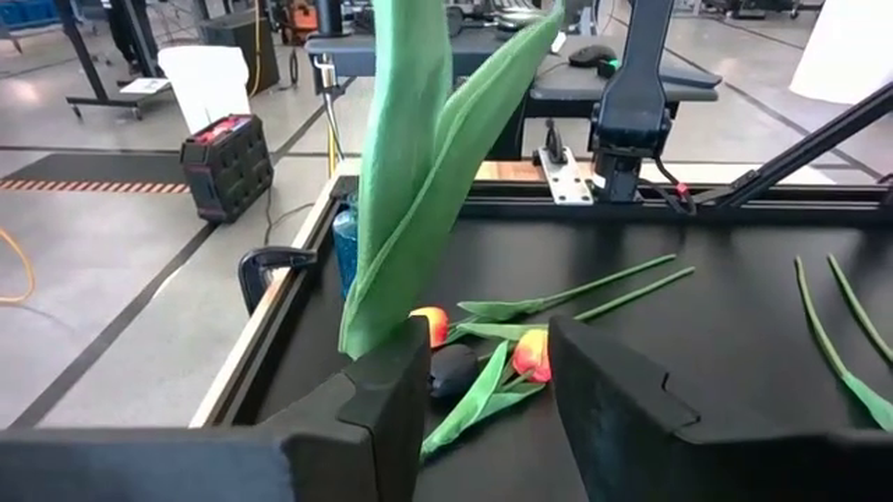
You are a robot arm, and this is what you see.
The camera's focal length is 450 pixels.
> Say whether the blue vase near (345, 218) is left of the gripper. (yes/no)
Yes.
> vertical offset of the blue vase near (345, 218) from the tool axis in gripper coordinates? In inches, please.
2.1 down
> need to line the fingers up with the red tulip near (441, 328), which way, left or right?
left
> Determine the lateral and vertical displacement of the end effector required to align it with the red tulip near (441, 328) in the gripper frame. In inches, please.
0.7 to the left, then 5.3 down
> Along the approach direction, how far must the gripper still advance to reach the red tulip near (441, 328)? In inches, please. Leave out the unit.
9.6
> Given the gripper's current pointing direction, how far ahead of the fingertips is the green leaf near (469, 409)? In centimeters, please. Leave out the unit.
17.2
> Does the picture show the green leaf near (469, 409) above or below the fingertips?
Below.
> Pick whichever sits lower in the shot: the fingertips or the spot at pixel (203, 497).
The spot at pixel (203, 497).
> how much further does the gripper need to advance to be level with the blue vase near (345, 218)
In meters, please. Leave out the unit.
0.298
